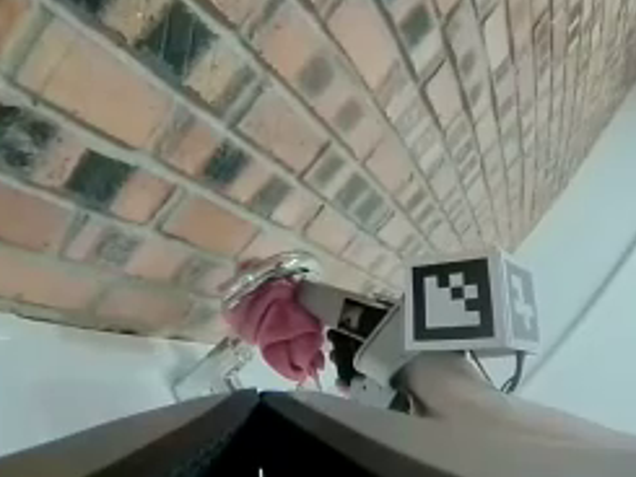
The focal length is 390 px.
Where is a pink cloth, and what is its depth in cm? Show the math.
Pixel: (268, 317)
Edges: (255, 294), (315, 375)
Apparent size = sqrt((315 - 255)^2 + (375 - 294)^2) = 101 px
Physical size: about 9.4 cm
Depth = focal length * physical size / apparent size = 390 * 9.4 / 101 = 36.3 cm
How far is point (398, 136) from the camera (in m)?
0.49
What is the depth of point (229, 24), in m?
0.28
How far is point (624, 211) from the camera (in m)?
1.28
